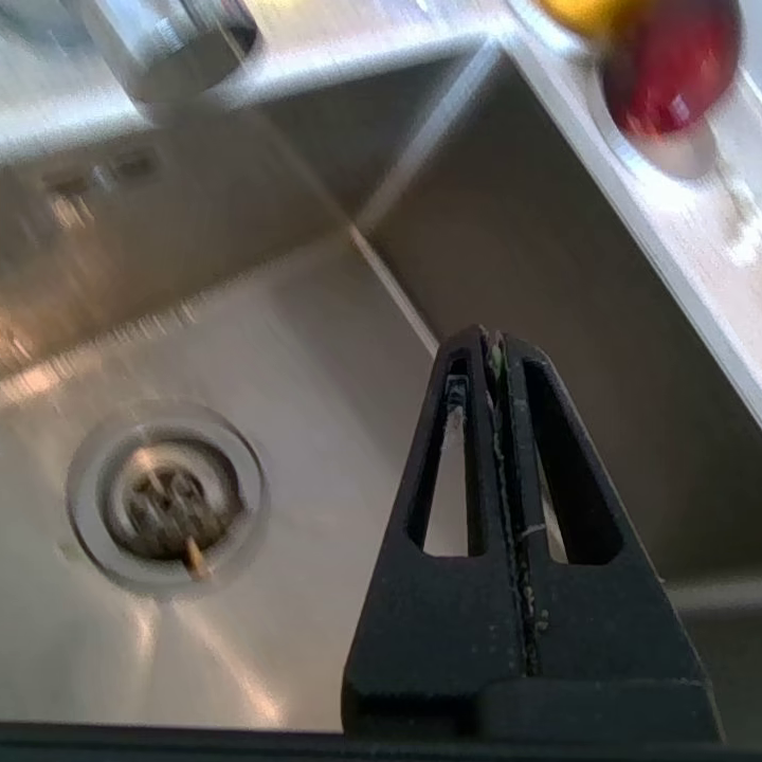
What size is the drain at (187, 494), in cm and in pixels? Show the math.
Physical span ≈ 10.5 cm
Edges: (68, 494), (261, 494)
Apparent span = 261 - 68 = 193 px
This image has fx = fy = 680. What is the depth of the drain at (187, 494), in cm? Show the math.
Depth = focal length × physical span / apparent span = 680 × 10.5 / 193 = 37.0 cm
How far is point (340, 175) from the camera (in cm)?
42.8
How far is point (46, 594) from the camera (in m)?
0.34
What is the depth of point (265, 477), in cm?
42.0
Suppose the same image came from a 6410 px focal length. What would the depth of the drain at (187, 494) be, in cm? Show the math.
Depth = focal length × physical span / apparent span = 6410 × 10.5 / 193 = 348.7 cm
